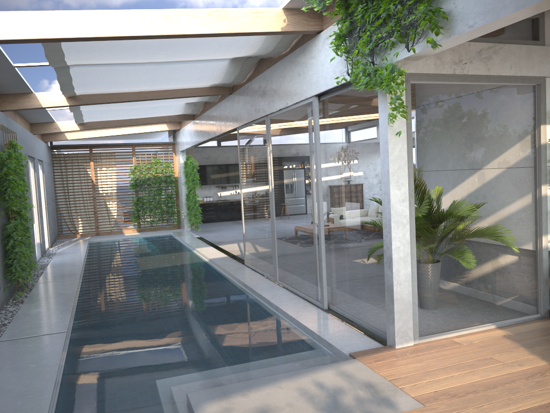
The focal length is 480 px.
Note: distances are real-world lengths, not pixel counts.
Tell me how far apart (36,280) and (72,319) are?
299cm

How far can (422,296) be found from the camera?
4.79m

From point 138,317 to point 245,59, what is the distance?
171 inches

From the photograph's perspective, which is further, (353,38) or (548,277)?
(548,277)

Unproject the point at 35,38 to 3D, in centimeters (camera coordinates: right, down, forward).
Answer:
(-232, -162, 461)

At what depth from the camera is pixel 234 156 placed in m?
19.7

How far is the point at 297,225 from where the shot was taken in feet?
22.4

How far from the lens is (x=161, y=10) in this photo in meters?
5.00

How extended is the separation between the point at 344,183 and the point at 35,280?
5960mm

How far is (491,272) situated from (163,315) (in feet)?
13.7

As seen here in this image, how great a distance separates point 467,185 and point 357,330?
1.96 meters

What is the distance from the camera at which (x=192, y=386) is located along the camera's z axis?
167 inches

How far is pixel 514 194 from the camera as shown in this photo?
202 inches

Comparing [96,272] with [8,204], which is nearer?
[8,204]

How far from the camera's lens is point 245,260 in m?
9.51

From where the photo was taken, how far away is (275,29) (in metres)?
5.43

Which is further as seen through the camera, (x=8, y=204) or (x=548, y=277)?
(x=8, y=204)

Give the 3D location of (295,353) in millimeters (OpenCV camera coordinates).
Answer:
(212, 1507, 4886)

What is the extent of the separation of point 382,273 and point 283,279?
9.14 ft

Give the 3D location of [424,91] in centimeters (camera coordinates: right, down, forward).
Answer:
(147, -113, 469)

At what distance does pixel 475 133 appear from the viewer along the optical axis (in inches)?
194

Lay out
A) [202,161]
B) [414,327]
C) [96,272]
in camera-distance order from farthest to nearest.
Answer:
[202,161], [96,272], [414,327]

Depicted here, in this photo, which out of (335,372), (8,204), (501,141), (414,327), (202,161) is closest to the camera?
(335,372)
